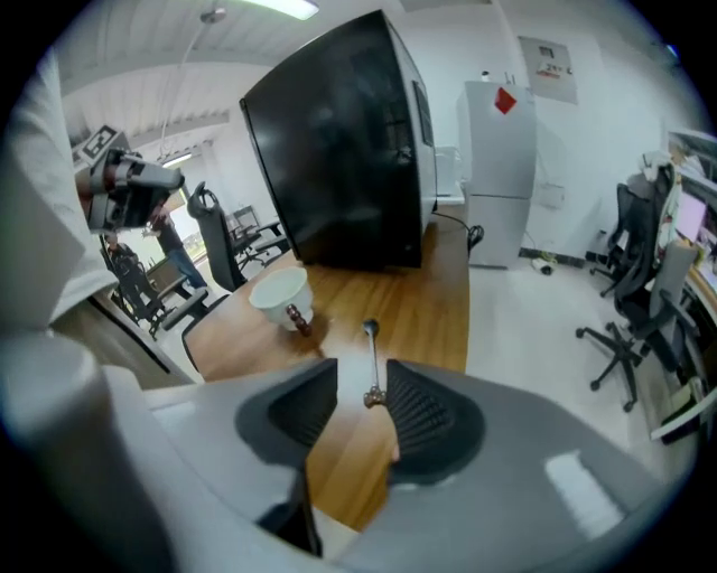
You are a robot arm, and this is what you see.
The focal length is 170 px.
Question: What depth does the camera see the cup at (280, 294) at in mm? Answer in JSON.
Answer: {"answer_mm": 306}

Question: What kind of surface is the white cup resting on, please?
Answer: A brown wooden tabletop.

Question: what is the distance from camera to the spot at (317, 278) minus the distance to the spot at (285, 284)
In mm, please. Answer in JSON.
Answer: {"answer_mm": 113}

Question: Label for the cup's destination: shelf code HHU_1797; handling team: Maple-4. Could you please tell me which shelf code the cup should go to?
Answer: The cup should go to shelf code HHU_1797.

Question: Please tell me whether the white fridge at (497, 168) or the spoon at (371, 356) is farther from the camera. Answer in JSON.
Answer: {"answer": "white fridge"}

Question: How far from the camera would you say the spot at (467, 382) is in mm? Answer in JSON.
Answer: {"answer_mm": 66}

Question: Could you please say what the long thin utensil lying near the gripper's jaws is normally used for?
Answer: It is normally used for stirring or scooping food and drinks.

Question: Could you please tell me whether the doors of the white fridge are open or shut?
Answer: They are shut.

